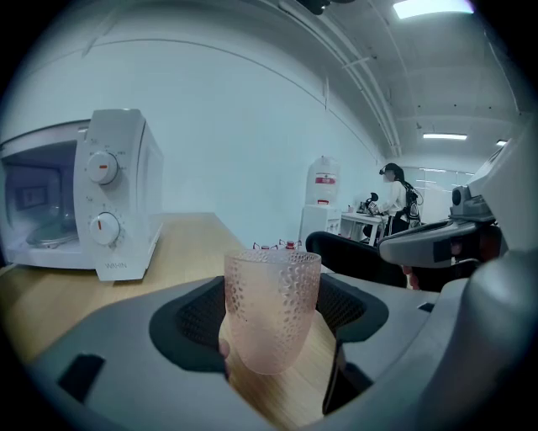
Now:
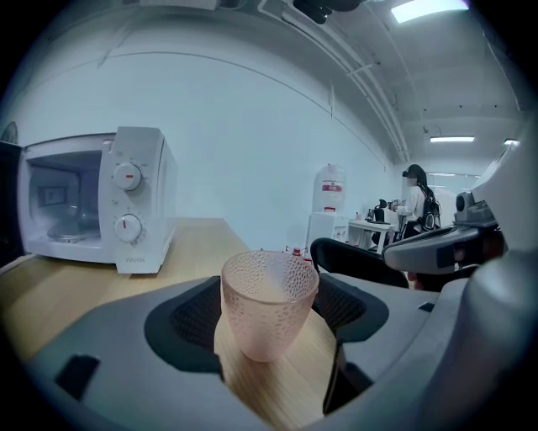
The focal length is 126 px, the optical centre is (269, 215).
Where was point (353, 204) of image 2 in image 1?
[345, 197]
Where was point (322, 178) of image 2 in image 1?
[315, 171]
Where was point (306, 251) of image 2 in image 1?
[299, 244]
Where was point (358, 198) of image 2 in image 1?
[350, 191]
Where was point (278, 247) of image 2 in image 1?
[272, 241]
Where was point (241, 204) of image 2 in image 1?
[233, 197]
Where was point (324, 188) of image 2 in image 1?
[317, 181]
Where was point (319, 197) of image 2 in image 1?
[313, 189]
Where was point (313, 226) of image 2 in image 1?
[306, 219]
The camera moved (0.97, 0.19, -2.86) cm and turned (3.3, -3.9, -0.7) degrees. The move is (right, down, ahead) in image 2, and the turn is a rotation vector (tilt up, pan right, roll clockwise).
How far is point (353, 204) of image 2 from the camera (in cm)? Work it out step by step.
Same point in image 1: (345, 197)
Lens distortion: too large to triangulate
Depth ~ 176.9 cm
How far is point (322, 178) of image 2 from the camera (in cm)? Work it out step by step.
Same point in image 1: (315, 171)
Lens distortion: small
With the camera's turn undone = (315, 171) rotated by (-3.3, 3.9, 0.7) degrees = (325, 179)
Disparity in x = 325 - 322 = 3 px, too small to triangulate
Depth ~ 119.6 cm
